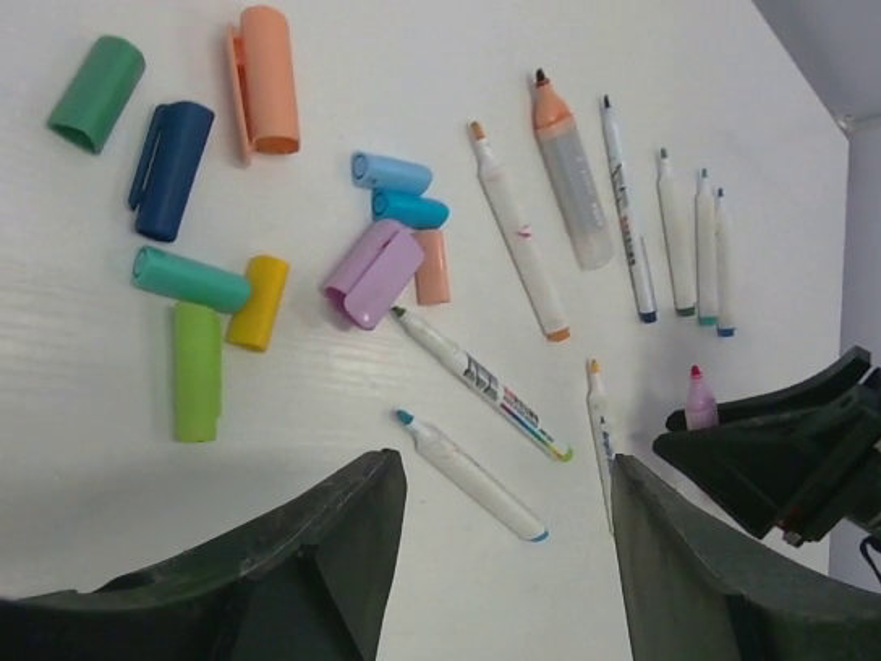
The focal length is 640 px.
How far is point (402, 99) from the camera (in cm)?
25.4
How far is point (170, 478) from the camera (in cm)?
19.2
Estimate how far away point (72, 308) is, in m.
0.171
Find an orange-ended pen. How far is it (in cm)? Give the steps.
Position in the image: (556, 128)
Edges: (537, 72), (599, 266)
Span in the image = √((599 − 537)² + (266 − 72)²) = 204 px
Real span ≈ 10.2 cm
Depth = focal length × real span / span in the image = 640 × 10.2 / 204 = 32.0 cm
